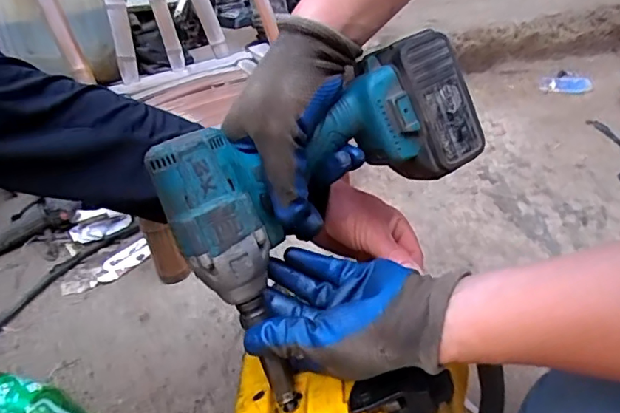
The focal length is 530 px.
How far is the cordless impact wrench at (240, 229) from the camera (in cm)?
42.0
